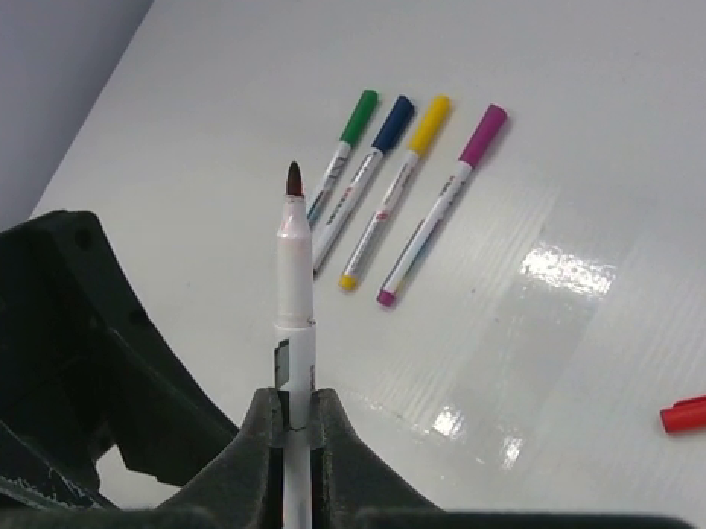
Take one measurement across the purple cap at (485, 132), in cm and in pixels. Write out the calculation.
Actual size ~ 3.8 cm
Edges: (468, 162), (499, 109)
Size in pixels = sqrt((499 - 468)**2 + (162 - 109)**2) = 61 px
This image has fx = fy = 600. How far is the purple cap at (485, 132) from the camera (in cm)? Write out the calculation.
Distance from the camera = focal length * actual size / size in pixels = 600 * 3.8 / 61 = 37.4 cm
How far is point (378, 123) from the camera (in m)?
0.423
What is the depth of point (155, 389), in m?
0.195
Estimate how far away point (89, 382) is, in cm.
20.8
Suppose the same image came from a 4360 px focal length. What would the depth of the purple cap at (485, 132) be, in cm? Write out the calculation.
Distance from the camera = focal length * actual size / size in pixels = 4360 * 3.8 / 61 = 271.6 cm
